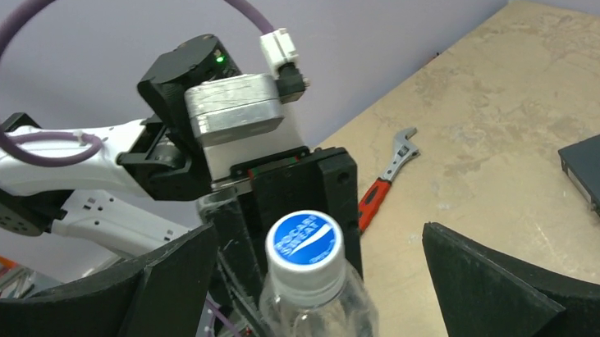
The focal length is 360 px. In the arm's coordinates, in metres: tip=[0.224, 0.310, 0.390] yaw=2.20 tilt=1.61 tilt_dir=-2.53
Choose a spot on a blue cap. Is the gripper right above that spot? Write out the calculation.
Blue cap: pixel (305, 234)
Spot straight below the gripper: (319, 232)
Offset right in the image ≈ 0.001 m
Offset up in the image ≈ -0.009 m
Image right, in the arm's axes = (cos(yaw), sin(yaw)) = (cos(2.20), sin(2.20)) = (-0.589, 0.808)
Image up, in the arm's axes = (-sin(yaw), cos(yaw)) = (-0.808, -0.589)
Move = offset right * image right + offset up * image up = 0.001 * (-0.589, 0.808) + (-0.009) * (-0.808, -0.589) = (0.007, 0.006) m
New position = tip + move = (0.224, 0.310) + (0.007, 0.006) = (0.231, 0.316) m
Length of the move = sqrt(0.007^2 + 0.006^2) = 0.009 m
Lined up (within 0.02 m)? 0.009 < 0.02, so yes
